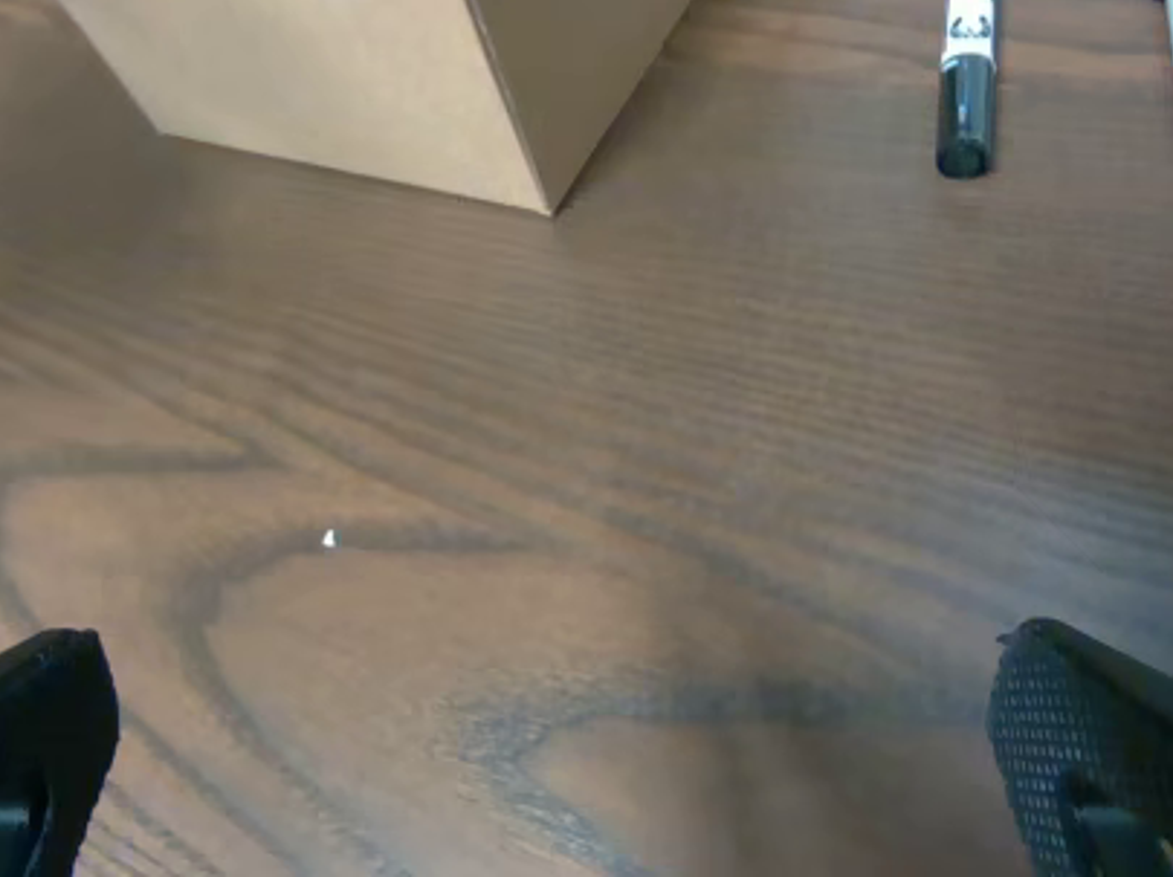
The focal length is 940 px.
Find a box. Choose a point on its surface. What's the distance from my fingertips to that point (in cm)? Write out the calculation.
Where the fingertips would meet: at (539, 697), depth ≈ 9.5 cm
Box: at (412, 56), depth ≈ 25.9 cm
Forward = object depth - fingertip depth = 25.9 - 9.5 = 16.4 cm
Right of the fingertips ≈ -3.5 cm
Down from the fingertips ≈ -11.6 cm
Total distance = √(forward² + right² + down²) = √(16.4² + (-3.5)² + (-11.6)²) = 20.4 cm
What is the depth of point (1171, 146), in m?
0.25
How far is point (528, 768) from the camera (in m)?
0.20
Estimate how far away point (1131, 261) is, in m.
0.24
